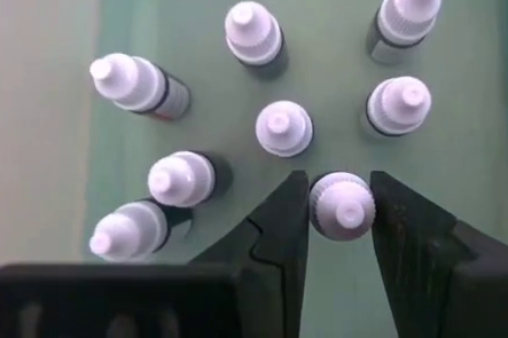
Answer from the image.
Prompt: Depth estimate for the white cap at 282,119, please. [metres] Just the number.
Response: 0.105

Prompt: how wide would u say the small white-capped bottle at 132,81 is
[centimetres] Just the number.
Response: 1.7

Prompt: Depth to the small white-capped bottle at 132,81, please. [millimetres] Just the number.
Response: 110

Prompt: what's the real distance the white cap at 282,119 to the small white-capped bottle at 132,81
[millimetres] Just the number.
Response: 47

